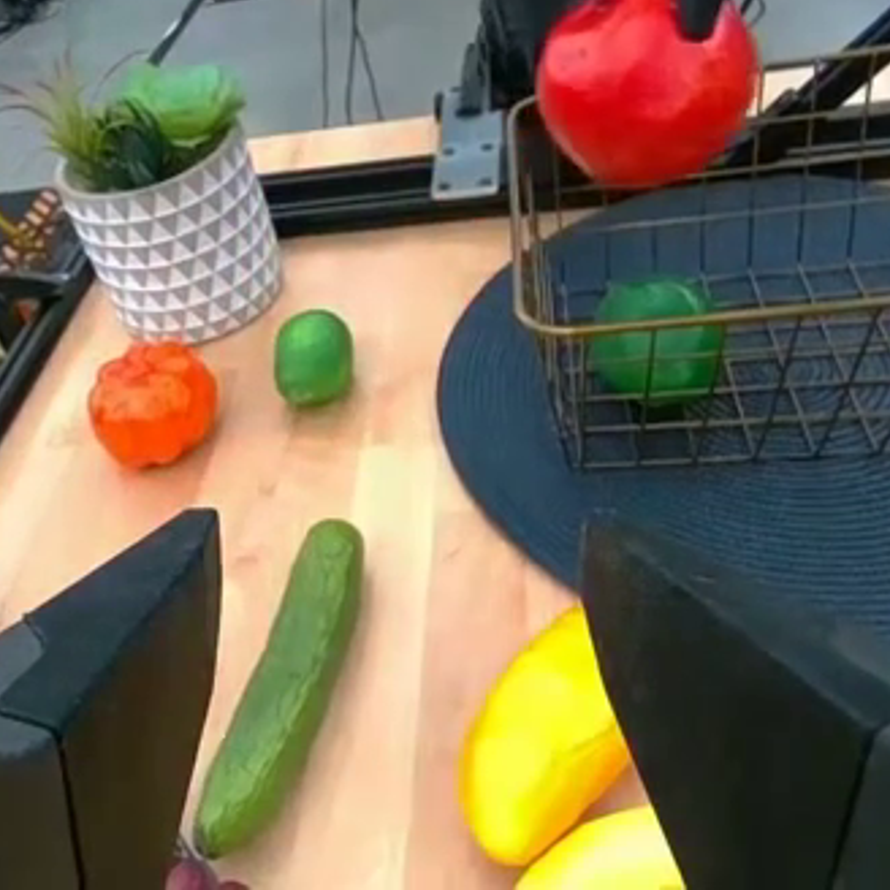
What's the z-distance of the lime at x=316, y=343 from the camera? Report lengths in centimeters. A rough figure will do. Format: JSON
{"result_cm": 53}
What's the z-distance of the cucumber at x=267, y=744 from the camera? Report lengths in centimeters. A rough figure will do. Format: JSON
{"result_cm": 36}
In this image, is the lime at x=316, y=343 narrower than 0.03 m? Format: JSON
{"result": false}
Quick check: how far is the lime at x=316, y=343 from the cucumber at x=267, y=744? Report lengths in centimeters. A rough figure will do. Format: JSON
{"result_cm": 24}
